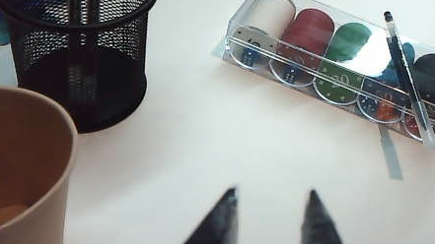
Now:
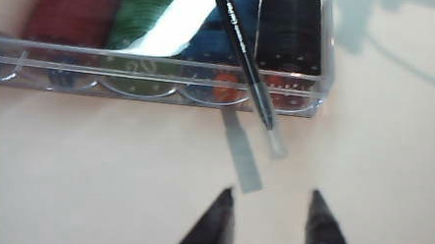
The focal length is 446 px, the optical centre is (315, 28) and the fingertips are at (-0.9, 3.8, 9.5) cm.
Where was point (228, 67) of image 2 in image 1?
[397, 91]
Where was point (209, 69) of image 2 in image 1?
[385, 89]
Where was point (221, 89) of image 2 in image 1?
[384, 108]
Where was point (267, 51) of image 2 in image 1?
[421, 91]
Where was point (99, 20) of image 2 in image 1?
[324, 45]
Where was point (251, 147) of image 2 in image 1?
[396, 153]
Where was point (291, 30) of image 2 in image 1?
out of view
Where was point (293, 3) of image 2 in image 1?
out of view
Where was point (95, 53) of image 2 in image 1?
[322, 60]
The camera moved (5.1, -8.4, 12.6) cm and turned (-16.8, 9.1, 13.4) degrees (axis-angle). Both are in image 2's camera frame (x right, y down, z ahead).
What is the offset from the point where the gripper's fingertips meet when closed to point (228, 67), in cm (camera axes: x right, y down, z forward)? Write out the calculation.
Same point in image 1: (397, 91)
Lens distortion: small
Corrected for the turn = (397, 91) rotated by (16.8, -9.1, -13.4) degrees = (323, -52)
Disparity in y = -52 - 67 = -119 px
Pixels from centre = -52 - 28 = -80 px
Depth = (focal length * move down - pixels from centre * move ahead) / disparity = (446 * (-8.4) - (-80) * 12.6) / (-119) = (-3746.4 - (-1008)) / (-119) = -2738.4 / (-119) = 23.0 cm
Right of the camera = (x - centre x) * depth / focal length = (228 - 315) * 23.0 / 446 = -4.5 cm
Down from the camera = (y - centre y) * depth / focal length = (67 - 28) * 23.0 / 446 = 2.0 cm
Offset = (right, down, depth) - fingertips = (-4.5, 2.0, 23.0) - (-0.9, 3.8, 9.5) = (-3.6, -1.8, 13.5) cm
Is that point where the fingertips would close? no
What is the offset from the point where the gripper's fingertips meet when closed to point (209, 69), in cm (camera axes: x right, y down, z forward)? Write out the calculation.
Same point in image 1: (385, 89)
Lens distortion: small
Corrected for the turn = (385, 89) rotated by (16.8, -9.1, -13.4) degrees = (311, -51)
Disparity in y = -51 - 69 = -120 px
Pixels from centre = -51 - 28 = -79 px
Depth = (focal length * move down - pixels from centre * move ahead) / disparity = (446 * (-8.4) - (-79) * 12.6) / (-120) = (-3746.4 - (-995.4)) / (-120) = -2751 / (-120) = 22.9 cm
Right of the camera = (x - centre x) * depth / focal length = (209 - 315) * 22.9 / 446 = -5.4 cm
Down from the camera = (y - centre y) * depth / focal length = (69 - 28) * 22.9 / 446 = 2.1 cm
Offset = (right, down, depth) - fingertips = (-5.4, 2.1, 22.9) - (-0.9, 3.8, 9.5) = (-4.5, -1.7, 13.4) cm
Is that point where the fingertips would close? no
